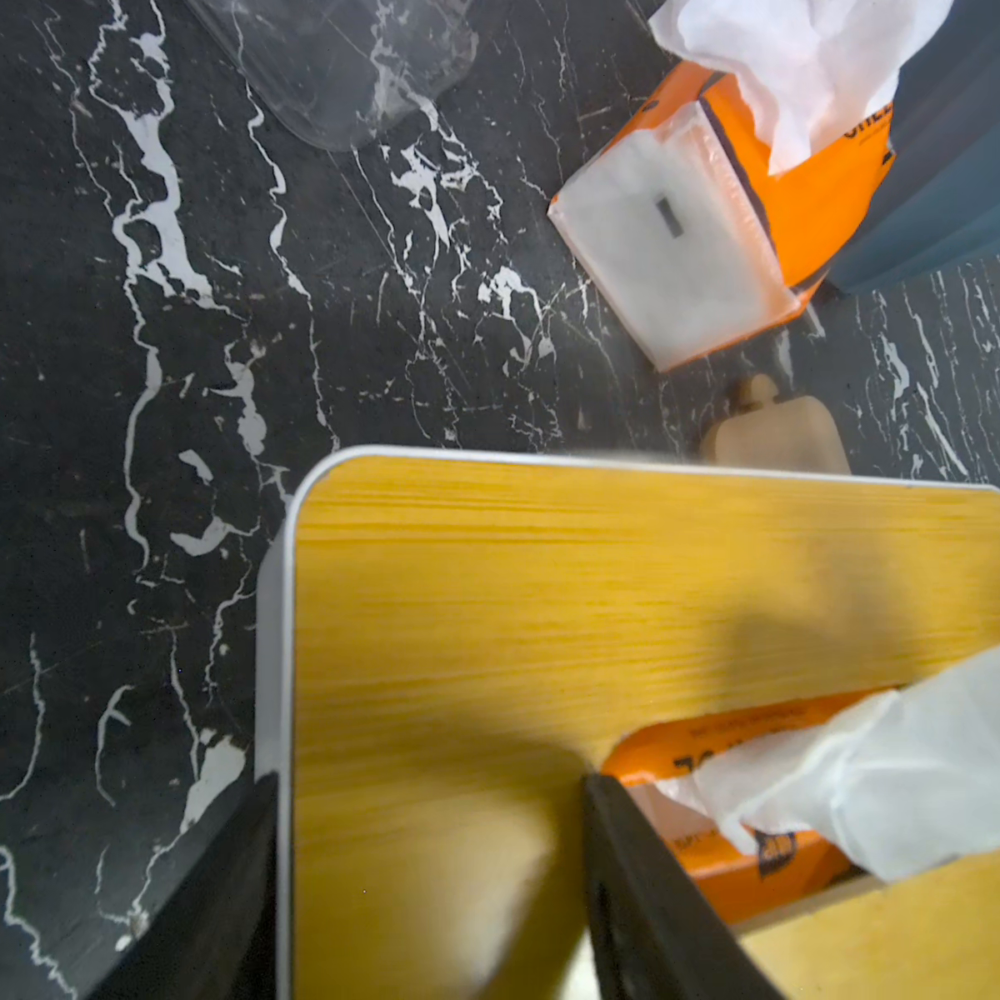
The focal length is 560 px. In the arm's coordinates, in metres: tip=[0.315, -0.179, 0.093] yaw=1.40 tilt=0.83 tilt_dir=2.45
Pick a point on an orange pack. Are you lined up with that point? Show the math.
Orange pack: pixel (745, 887)
Where the gripper would land if lowered vertically: (442, 805)
Error right in the image ≈ 0.050 m
Error up in the image ≈ -0.015 m
Image right, in the arm's axes = (cos(yaw), sin(yaw)) = (cos(1.40), sin(1.40)) = (0.170, 0.985)
Image up, in the arm's axes = (-sin(yaw), cos(yaw)) = (-0.985, 0.170)
Move = error right × image right + error up × image up = 0.050 × (0.170, 0.985) + (-0.015) × (-0.985, 0.170) = (0.023, 0.047) m
Target = tip + move = (0.315, -0.179) + (0.023, 0.047) = (0.338, -0.132) m
Length of the move = √(0.023² + 0.047²) = 0.052 m
Lined up (within 0.02 m)? 0.052 ≥ 0.02, so no
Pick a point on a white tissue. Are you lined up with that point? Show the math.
White tissue: pixel (951, 768)
Where the gripper would land if lowered vertically: (442, 805)
Error right in the image ≈ 0.069 m
Error up in the image ≈ 0.006 m
Image right, in the arm's axes = (cos(yaw), sin(yaw)) = (cos(1.40), sin(1.40)) = (0.170, 0.985)
Image up, in the arm's axes = (-sin(yaw), cos(yaw)) = (-0.985, 0.170)
Move = error right × image right + error up × image up = 0.069 × (0.170, 0.985) + 0.006 × (-0.985, 0.170) = (0.006, 0.069) m
Target = tip + move = (0.315, -0.179) + (0.006, 0.069) = (0.321, -0.110) m
Length of the move = √(0.006² + 0.069²) = 0.069 m
Lined up (within 0.02 m)? 0.069 ≥ 0.02, so no
